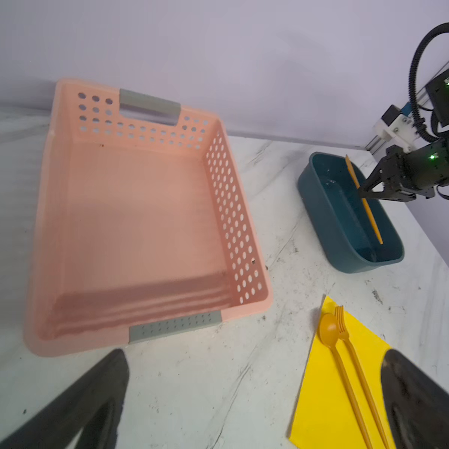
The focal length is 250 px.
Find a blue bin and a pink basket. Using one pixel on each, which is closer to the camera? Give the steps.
Blue bin: at (342, 232), depth ≈ 42.9 cm
Pink basket: at (147, 262), depth ≈ 31.7 cm
Depths: 31.7 < 42.9
Answer: pink basket
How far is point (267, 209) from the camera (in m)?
0.468
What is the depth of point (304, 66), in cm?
50.9
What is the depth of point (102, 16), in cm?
32.3
